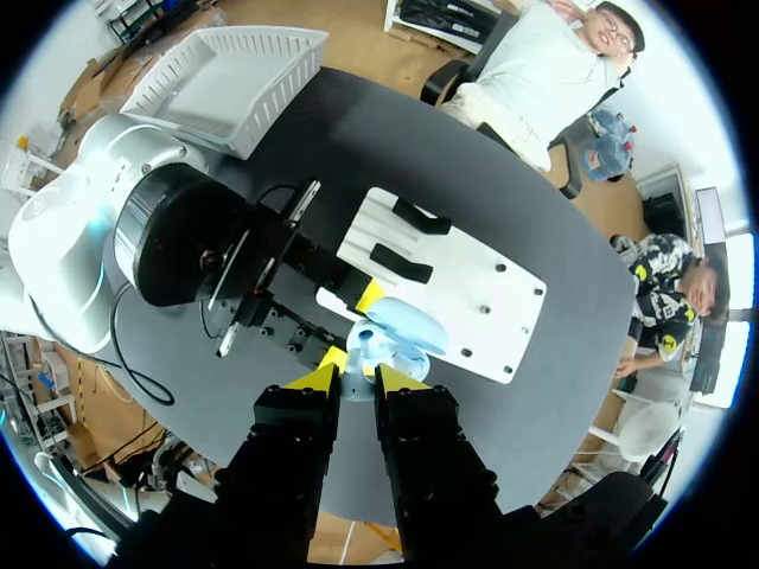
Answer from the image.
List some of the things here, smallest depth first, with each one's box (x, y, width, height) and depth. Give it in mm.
1. white rectangular board: [338, 187, 209, 196]; 301 mm
2. black office chair: [420, 11, 198, 188]; 525 mm

